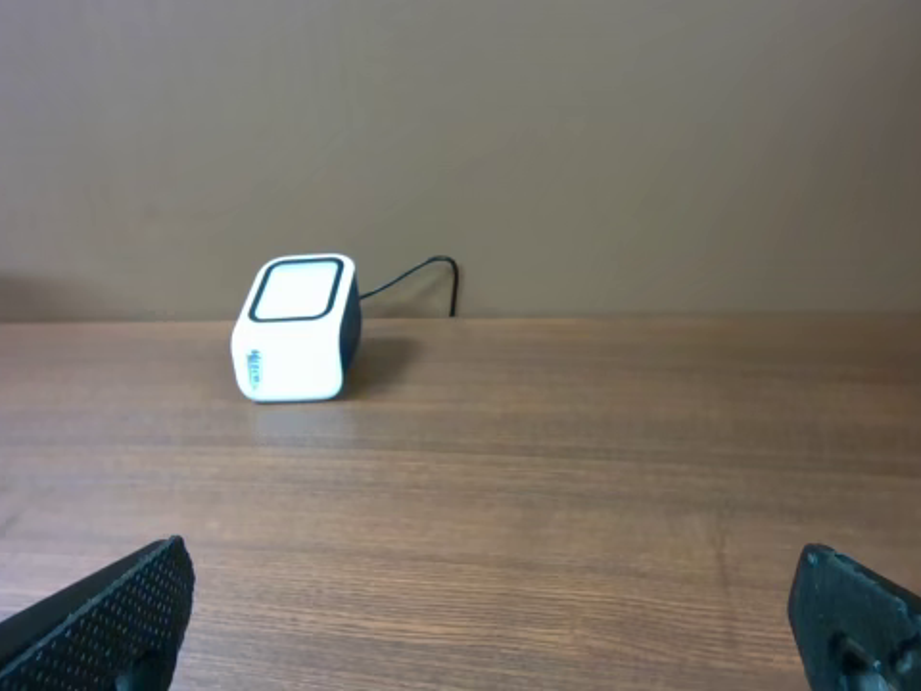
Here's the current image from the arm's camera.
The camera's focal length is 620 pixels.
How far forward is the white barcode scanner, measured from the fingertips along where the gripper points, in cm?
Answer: about 38.2 cm
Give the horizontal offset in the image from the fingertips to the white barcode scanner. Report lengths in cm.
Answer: left by 15.5 cm
